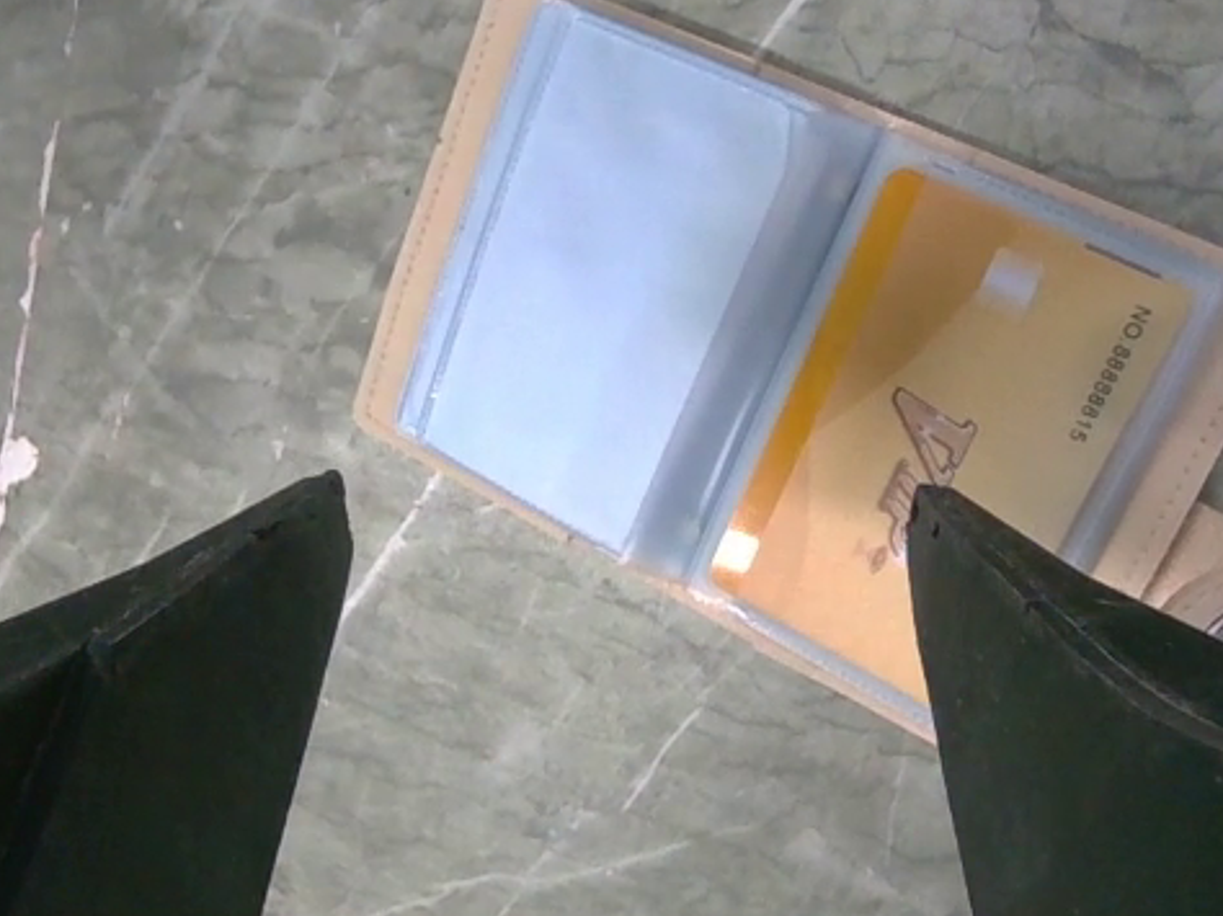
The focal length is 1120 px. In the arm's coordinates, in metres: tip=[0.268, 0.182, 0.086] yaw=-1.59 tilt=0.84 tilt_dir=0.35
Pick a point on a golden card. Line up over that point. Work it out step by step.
Golden card: at (997, 334)
Going straight down, the gripper lands at: (772, 431)
Offset right in the picture ~ 0.041 m
Offset up in the picture ~ 0.019 m
Picture right, in the arm's axes = (cos(yaw), sin(yaw)) = (cos(-1.59), sin(-1.59)) = (-0.019, -1.000)
Picture up, in the arm's axes = (-sin(yaw), cos(yaw)) = (1.000, -0.019)
Move = offset right * picture right + offset up * picture up = 0.041 * (-0.019, -1.000) + 0.019 * (1.000, -0.019) = (0.018, -0.041) m
Goal = tip + move = (0.268, 0.182) + (0.018, -0.041) = (0.286, 0.141) m
Distance to move = sqrt(0.018**2 + (-0.041)**2) = 0.045 m
Lined up to begin with (within 0.02 m)? 0.045 >= 0.02, so no
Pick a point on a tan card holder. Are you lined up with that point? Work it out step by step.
Tan card holder: at (754, 313)
Going straight down, the gripper lands at: (772, 431)
Offset right in the picture ~ -0.004 m
Offset up in the picture ~ 0.022 m
Picture right, in the arm's axes = (cos(yaw), sin(yaw)) = (cos(-1.59), sin(-1.59)) = (-0.019, -1.000)
Picture up, in the arm's axes = (-sin(yaw), cos(yaw)) = (1.000, -0.019)
Move = offset right * picture right + offset up * picture up = -0.004 * (-0.019, -1.000) + 0.022 * (1.000, -0.019) = (0.022, 0.004) m
Goal = tip + move = (0.268, 0.182) + (0.022, 0.004) = (0.290, 0.186) m
Distance to move = sqrt(0.022**2 + 0.004**2) = 0.022 m
Lined up (within 0.02 m)? 0.022 >= 0.02, so no
